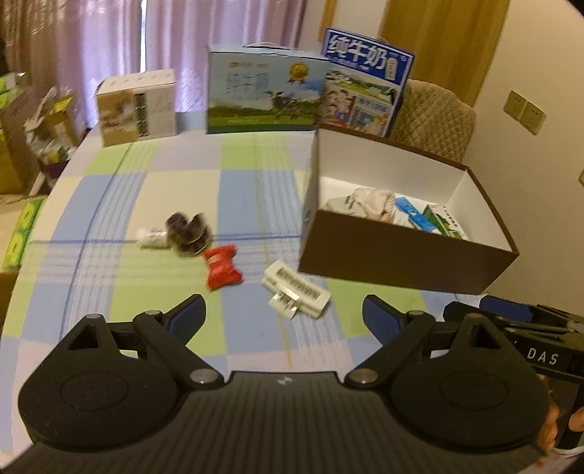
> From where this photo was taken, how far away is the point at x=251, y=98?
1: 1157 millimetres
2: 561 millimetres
2
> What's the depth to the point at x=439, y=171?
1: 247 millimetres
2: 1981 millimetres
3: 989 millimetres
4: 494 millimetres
4
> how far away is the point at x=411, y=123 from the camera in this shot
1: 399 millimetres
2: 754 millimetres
2
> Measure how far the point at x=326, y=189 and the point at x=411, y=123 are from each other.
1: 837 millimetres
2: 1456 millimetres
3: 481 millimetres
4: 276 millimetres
3
